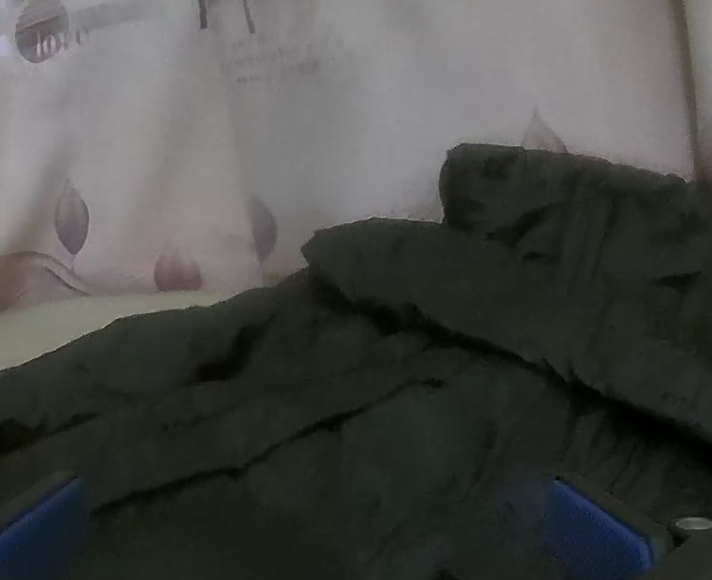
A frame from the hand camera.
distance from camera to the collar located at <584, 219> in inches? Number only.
22.2

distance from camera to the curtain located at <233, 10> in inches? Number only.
22.3

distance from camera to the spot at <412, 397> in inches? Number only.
15.1

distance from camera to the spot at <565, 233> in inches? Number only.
22.2

